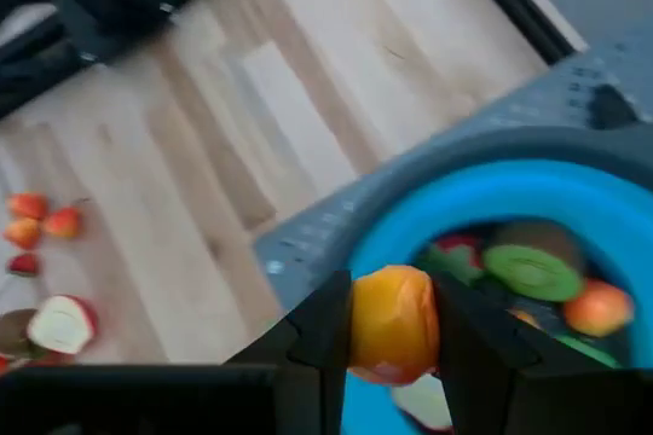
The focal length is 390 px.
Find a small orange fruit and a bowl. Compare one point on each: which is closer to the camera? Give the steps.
Small orange fruit: at (392, 317), depth ≈ 8.9 cm
Bowl: at (643, 241), depth ≈ 19.2 cm
Comparison: 8.9 < 19.2
Closer to the camera: small orange fruit
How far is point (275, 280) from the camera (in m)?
0.26
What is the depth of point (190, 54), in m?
0.46
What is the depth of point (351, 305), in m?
0.09
